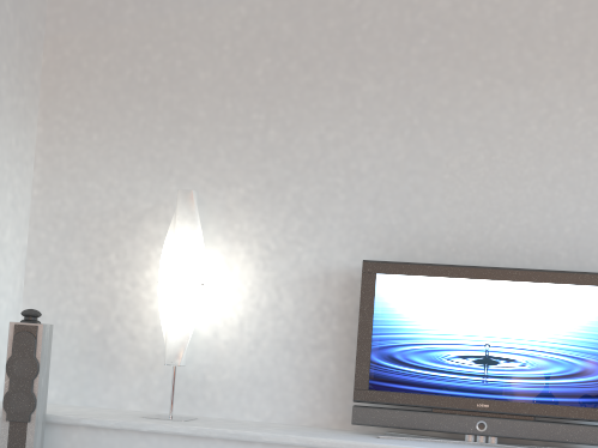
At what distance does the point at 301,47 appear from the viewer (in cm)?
610

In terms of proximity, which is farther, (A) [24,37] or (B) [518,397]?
(A) [24,37]

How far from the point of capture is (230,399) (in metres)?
5.95

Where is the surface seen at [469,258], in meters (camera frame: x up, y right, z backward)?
(-0.19, 0.92, -5.73)

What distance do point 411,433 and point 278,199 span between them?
1499 millimetres

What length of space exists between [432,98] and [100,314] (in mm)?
2265

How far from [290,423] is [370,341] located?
0.71 m

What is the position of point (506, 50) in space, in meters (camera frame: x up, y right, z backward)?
(0.94, 1.13, -5.82)

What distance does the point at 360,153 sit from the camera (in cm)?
594

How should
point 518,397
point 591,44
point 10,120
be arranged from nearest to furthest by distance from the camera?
point 518,397
point 591,44
point 10,120

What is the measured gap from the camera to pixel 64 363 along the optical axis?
6.21 metres

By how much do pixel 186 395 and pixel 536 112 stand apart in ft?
8.20

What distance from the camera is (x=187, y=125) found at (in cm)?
620

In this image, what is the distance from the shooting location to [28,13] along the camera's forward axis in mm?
6287

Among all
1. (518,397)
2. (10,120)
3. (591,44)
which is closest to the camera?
(518,397)

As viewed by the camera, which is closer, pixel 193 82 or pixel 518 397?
pixel 518 397

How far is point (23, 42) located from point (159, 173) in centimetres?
108

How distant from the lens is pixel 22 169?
6269 millimetres

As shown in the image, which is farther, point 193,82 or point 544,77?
point 193,82

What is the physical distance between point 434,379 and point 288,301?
0.98 m

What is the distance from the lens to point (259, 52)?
6.15 meters

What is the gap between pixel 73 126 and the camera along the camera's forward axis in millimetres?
6369

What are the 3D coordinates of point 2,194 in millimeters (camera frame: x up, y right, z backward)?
(162, -1666, -6066)
